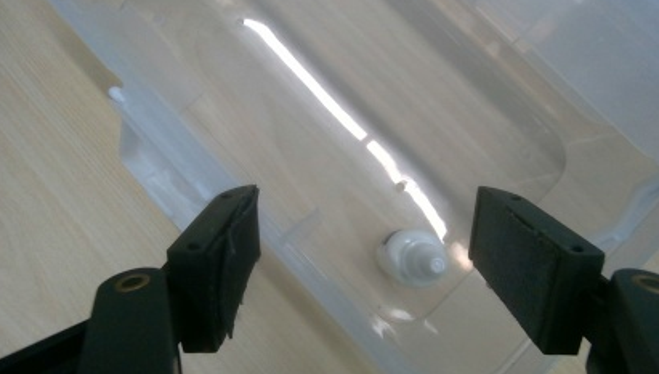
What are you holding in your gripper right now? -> Nothing.
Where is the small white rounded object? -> It is inside the see-through plastic bin.
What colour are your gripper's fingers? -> They are black.
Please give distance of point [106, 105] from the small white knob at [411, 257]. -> 23.4 cm.
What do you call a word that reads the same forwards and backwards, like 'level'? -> It is called a palindrome.
